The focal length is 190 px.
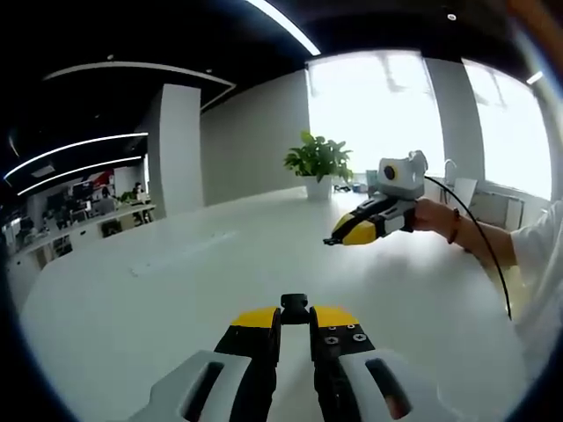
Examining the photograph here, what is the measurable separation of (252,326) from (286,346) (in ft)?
0.322

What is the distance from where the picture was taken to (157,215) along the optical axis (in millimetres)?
2443

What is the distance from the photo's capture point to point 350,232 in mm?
251

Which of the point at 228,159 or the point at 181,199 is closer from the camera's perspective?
the point at 181,199

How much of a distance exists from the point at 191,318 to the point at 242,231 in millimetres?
352

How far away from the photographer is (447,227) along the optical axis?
250 mm

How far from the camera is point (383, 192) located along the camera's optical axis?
0.307m

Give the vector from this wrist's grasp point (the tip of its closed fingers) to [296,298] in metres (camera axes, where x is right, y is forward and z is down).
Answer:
(0.008, 0.009, 0.008)

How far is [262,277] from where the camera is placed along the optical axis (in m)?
0.282

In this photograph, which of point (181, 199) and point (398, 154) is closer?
point (398, 154)

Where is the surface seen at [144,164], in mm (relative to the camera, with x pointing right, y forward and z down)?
(-4404, 4186, -1724)

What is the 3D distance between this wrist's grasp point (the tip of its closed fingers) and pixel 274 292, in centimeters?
12.8

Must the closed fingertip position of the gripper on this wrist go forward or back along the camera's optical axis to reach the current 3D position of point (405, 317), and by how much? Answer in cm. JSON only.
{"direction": "forward", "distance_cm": 3.6}

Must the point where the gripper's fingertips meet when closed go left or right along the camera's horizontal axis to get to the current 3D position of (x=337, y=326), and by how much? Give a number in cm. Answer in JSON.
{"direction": "right", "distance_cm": 2.5}

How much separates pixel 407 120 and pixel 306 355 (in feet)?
8.134

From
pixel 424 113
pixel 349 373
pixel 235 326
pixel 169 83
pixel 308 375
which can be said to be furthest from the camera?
pixel 169 83

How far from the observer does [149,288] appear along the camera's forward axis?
23.2cm

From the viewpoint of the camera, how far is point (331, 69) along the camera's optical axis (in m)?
1.926

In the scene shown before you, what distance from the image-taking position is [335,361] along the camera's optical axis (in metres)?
0.053

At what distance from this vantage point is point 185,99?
2.042m

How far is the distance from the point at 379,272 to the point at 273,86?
9.839 ft

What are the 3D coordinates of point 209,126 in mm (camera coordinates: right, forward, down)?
(-1603, 3129, -1910)

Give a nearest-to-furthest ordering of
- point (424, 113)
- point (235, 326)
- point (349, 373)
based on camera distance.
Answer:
point (349, 373)
point (235, 326)
point (424, 113)

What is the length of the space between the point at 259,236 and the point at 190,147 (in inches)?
103.27

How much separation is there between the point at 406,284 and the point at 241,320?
0.779 feet

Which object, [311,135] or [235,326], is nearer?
[235,326]

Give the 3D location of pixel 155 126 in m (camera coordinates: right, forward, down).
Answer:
(-1.982, 1.937, -1.406)
